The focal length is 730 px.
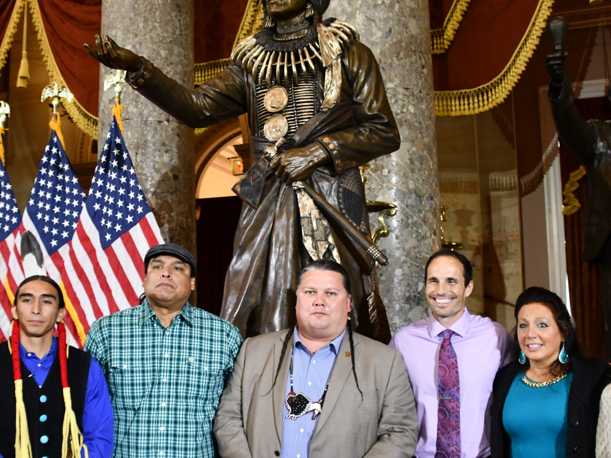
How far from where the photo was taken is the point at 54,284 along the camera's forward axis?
2.46 metres

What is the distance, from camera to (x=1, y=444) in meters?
2.27

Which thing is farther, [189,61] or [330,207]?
[189,61]

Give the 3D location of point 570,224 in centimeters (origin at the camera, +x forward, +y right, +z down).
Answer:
(837, 298, -5)

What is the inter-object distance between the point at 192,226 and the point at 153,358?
2.64 m

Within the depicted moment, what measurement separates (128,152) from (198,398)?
264 centimetres

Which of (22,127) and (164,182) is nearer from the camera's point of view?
(164,182)

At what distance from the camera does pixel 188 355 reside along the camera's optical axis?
2.48m

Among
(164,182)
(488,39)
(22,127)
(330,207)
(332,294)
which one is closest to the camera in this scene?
(332,294)

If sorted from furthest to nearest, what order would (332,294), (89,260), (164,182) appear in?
(164,182), (89,260), (332,294)

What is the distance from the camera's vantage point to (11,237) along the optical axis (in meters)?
4.26

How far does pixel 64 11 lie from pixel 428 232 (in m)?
4.37

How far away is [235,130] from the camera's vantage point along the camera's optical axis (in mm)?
8953

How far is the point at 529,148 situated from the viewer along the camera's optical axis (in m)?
8.14

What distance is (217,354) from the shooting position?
2515 mm

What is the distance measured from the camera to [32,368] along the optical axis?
2.37 m

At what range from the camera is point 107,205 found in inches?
162

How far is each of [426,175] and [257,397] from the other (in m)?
2.31

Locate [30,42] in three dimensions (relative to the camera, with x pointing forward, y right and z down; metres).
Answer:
(10.59, -4.03, -2.73)

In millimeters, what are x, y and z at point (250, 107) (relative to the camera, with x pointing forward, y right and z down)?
(3231, -245, -536)

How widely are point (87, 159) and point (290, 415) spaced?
25.5 ft

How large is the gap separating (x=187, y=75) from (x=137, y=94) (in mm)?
491

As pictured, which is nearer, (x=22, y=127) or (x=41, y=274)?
(x=41, y=274)
